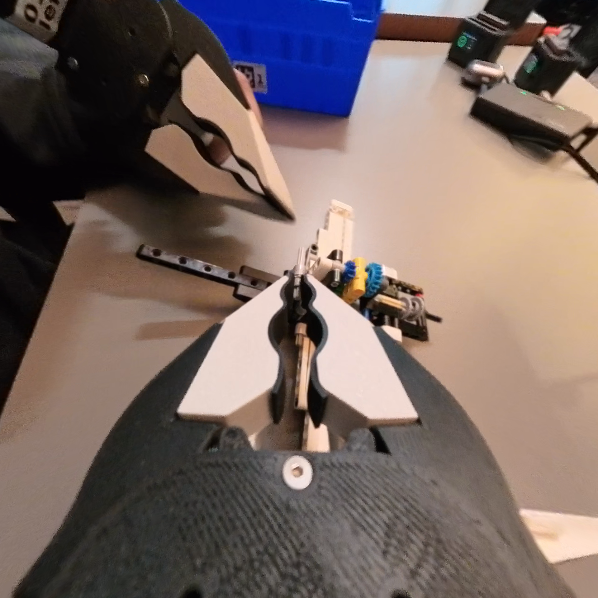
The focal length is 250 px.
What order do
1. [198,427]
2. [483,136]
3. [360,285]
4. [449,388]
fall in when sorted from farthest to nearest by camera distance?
1. [483,136]
2. [449,388]
3. [360,285]
4. [198,427]

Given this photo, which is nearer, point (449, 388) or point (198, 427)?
point (198, 427)

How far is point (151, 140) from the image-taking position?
0.508 ft

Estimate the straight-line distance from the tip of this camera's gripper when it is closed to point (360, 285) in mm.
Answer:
37

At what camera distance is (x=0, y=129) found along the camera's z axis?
0.722 ft

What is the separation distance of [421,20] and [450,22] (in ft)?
0.197

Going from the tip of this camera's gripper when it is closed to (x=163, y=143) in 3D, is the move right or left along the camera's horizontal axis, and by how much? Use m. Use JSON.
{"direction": "left", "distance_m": 0.083}

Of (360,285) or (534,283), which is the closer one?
(360,285)

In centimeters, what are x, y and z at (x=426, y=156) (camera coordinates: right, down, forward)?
(15.9, -17.7, 31.2)

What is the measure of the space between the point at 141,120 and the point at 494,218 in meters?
0.328

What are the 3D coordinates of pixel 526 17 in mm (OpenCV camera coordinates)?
(349, -433, 386)

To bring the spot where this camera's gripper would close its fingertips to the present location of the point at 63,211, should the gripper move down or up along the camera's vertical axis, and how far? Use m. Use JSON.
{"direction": "up", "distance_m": 0.106}

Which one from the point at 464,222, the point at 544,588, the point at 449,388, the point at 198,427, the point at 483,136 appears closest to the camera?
the point at 544,588

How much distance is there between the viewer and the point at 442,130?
0.342 metres

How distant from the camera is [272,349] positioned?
83 millimetres

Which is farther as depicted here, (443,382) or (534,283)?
(534,283)

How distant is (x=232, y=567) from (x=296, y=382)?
0.127 m

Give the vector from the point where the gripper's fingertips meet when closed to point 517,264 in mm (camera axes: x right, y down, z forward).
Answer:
(210, -19, 89)

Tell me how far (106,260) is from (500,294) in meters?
0.344

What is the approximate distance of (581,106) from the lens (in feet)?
1.317

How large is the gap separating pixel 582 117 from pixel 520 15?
222 millimetres

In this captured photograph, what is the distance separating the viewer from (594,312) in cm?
22.2

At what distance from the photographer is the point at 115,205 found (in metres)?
0.240

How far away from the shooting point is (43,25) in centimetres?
12.7

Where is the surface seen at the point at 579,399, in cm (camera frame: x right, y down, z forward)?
(20.8, 7.4, 18.6)

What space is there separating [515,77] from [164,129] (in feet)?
1.928

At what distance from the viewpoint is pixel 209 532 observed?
4.2cm
